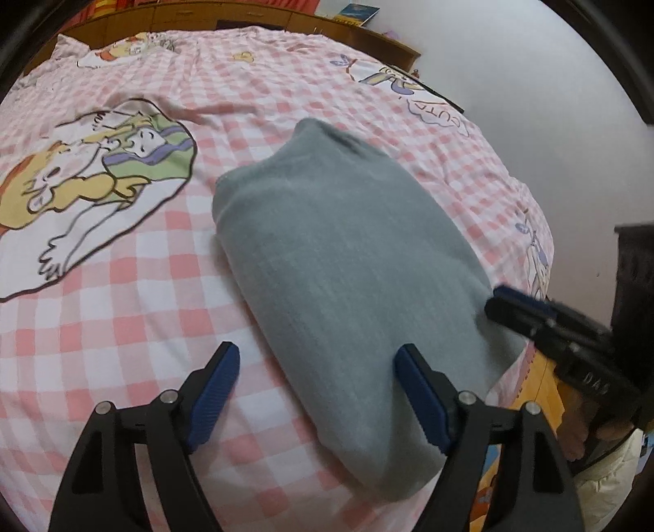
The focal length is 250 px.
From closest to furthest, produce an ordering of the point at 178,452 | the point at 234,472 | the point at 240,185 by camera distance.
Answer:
the point at 178,452 → the point at 234,472 → the point at 240,185

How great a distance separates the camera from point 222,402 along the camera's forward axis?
88 millimetres

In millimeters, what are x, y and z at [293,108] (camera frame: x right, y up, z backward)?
(-29, 213, -258)

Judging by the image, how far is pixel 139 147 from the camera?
0.531ft

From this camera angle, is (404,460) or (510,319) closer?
(404,460)

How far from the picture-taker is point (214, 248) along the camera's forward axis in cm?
14.3

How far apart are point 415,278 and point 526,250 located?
0.29 metres

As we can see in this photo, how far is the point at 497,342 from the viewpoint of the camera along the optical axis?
135mm

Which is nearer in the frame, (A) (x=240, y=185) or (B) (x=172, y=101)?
(A) (x=240, y=185)

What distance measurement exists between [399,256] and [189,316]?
0.12m

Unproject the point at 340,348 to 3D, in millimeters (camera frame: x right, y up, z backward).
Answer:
(10, -30, -104)

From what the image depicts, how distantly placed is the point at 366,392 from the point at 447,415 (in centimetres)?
4.3

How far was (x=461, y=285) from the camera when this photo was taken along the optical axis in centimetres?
14.2

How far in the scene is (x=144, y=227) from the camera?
4.93 inches

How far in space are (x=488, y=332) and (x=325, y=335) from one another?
11.7 centimetres

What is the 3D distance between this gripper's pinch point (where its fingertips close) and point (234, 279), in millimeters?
59

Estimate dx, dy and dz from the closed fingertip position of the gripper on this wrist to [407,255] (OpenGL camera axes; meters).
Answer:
(0.052, 0.048, -0.004)

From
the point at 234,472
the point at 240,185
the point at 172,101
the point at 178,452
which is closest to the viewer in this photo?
the point at 178,452

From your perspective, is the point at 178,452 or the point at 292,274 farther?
the point at 292,274

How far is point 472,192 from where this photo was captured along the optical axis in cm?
31.3

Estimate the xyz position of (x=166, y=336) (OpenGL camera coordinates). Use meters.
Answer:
(-0.072, -0.027, -0.103)

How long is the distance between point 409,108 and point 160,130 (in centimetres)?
41.7

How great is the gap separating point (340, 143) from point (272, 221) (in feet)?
0.28

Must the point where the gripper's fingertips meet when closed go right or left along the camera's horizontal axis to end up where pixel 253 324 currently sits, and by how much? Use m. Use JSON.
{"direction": "left", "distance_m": 0.033}

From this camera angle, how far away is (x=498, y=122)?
108.0 centimetres

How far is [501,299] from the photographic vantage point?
4.97 inches

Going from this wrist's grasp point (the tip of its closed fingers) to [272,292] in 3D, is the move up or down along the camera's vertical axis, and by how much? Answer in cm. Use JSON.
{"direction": "up", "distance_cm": 2.9}
